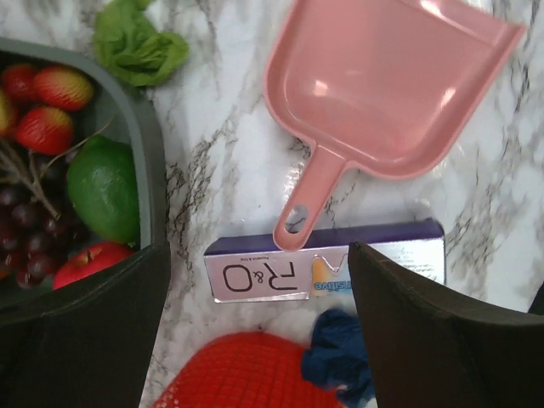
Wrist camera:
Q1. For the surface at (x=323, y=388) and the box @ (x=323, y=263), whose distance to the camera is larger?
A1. The more distant is the surface at (x=323, y=388).

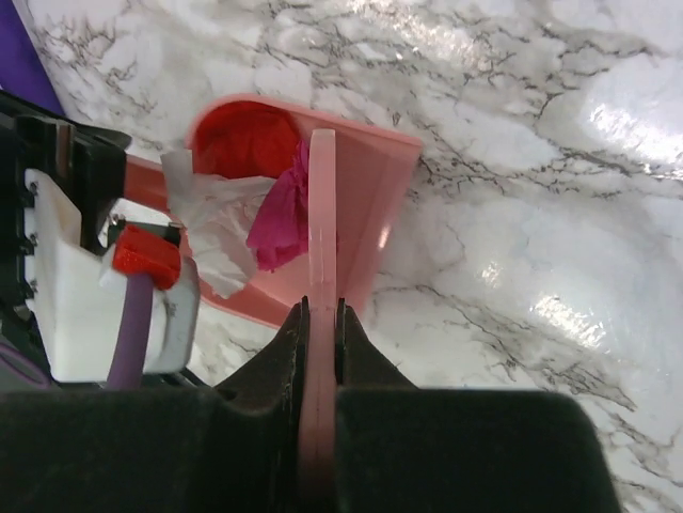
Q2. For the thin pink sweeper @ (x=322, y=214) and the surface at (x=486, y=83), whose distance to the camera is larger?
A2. The more distant is the surface at (x=486, y=83).

